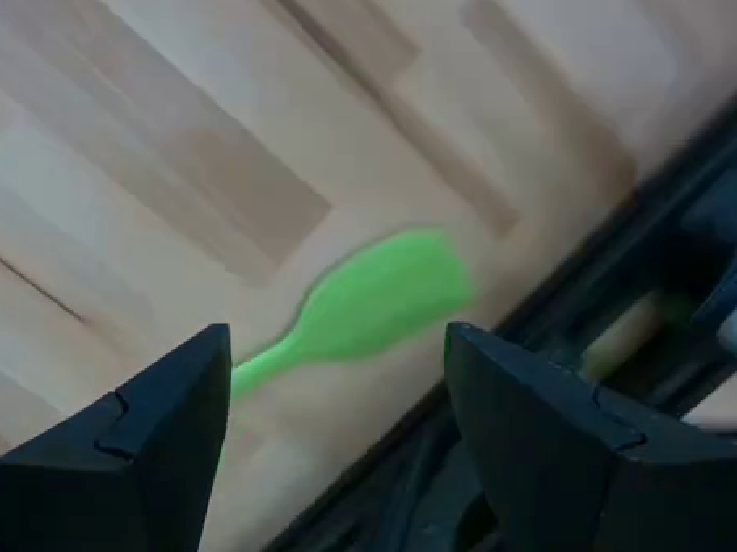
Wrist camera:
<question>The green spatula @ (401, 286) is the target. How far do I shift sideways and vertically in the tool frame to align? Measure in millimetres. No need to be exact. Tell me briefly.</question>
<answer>You'd move 27 mm right and 23 mm down.</answer>
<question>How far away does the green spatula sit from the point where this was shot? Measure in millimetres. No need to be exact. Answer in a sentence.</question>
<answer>From the viewpoint of this photo, the green spatula is 198 mm away.</answer>
